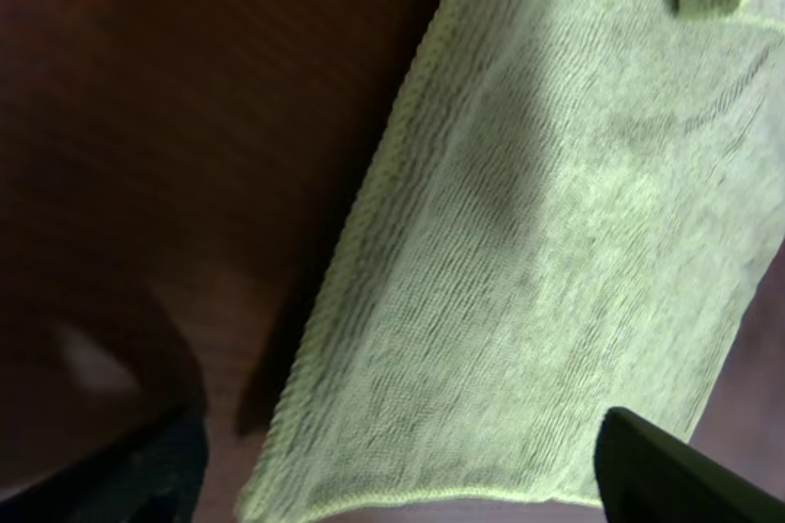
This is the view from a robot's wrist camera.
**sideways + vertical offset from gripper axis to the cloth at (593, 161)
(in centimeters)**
To center the cloth on the tool axis, the gripper moves 6.7 cm right and 3.3 cm up.

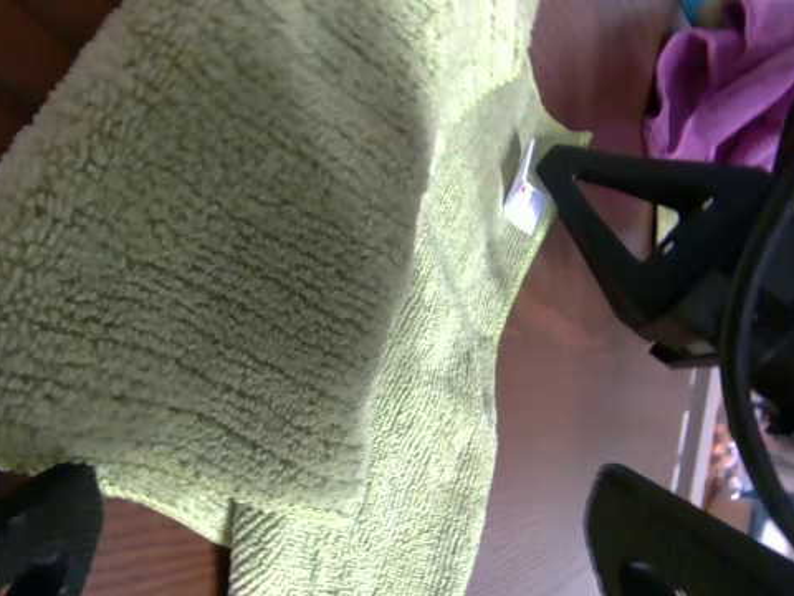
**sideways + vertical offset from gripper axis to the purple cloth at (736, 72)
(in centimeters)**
To center the purple cloth on the tool axis, the gripper moves 27.8 cm right and 5.1 cm up.

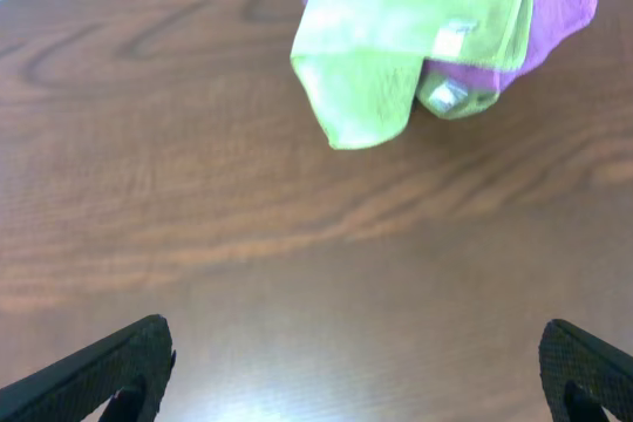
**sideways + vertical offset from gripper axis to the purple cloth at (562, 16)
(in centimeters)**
To center the purple cloth on the tool axis, the gripper moves 19.8 cm right and 8.9 cm up.

